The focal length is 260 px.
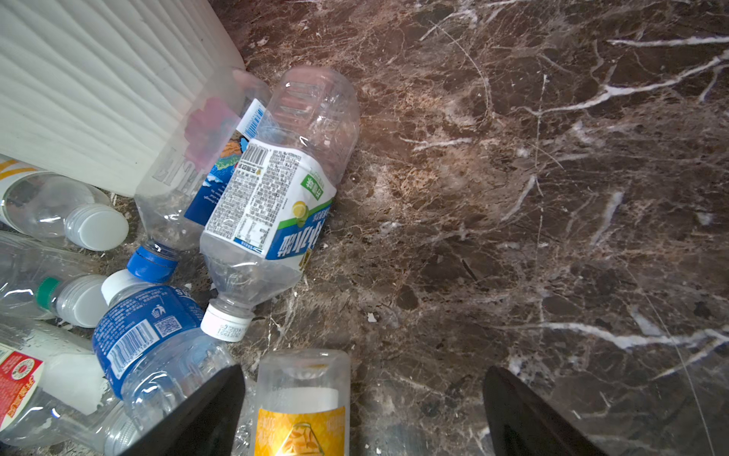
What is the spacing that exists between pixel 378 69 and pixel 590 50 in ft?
0.588

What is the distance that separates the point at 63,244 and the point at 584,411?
0.441 m

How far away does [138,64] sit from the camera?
19.1 cm

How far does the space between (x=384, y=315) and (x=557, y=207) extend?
146 mm

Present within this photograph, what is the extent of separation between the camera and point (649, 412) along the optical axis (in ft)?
0.471

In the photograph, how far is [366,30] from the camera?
278 mm

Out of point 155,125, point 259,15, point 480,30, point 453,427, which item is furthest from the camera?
point 259,15

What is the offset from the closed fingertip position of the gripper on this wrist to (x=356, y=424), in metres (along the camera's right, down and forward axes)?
(-0.002, 0.072, 0.082)

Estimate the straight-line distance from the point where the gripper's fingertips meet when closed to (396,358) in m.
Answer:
0.097

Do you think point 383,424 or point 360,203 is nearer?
point 383,424

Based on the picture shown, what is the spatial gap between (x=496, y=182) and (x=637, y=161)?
92 millimetres

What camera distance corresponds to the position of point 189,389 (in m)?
0.156

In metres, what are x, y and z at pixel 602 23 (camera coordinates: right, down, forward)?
(0.203, -0.168, 0.216)

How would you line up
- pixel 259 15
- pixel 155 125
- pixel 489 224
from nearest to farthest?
pixel 489 224, pixel 155 125, pixel 259 15

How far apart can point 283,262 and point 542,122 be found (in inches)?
8.88

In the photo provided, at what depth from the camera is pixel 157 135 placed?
0.225 meters

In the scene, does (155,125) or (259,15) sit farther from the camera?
(259,15)

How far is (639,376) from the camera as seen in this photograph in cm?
14.9

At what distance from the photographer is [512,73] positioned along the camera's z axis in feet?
0.730

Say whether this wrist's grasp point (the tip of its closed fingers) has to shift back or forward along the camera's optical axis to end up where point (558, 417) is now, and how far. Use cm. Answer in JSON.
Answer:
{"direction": "back", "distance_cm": 3.1}

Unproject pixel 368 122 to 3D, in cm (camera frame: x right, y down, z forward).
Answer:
(0.7, -10.2, 24.5)

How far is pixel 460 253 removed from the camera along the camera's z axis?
0.629ft

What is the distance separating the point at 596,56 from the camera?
0.686 ft

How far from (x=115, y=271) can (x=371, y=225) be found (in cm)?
27.8

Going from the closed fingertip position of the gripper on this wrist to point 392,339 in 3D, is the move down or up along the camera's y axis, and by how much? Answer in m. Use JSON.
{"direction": "down", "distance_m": 0.020}

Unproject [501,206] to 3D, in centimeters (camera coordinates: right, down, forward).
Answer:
(10.7, -2.1, 19.4)
